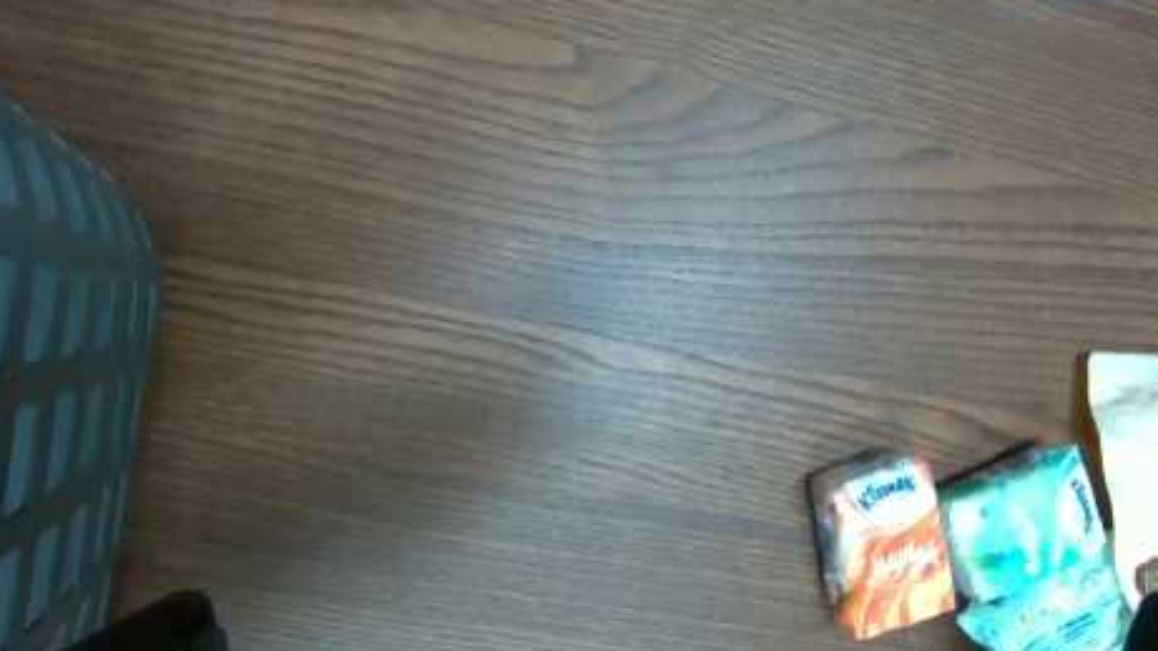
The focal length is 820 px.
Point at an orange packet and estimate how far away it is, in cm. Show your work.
Location: (880, 536)
Endpoints: (864, 455), (897, 626)
Apparent size = √((897 - 864)² + (626 - 455)²) = 174 px
Real size ≈ 7.8 cm
Depth = focal length · real size / apparent size = 820 · 7.8 / 174 = 36.8 cm
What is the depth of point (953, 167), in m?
0.397
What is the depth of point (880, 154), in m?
0.389
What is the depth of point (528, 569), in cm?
36.2
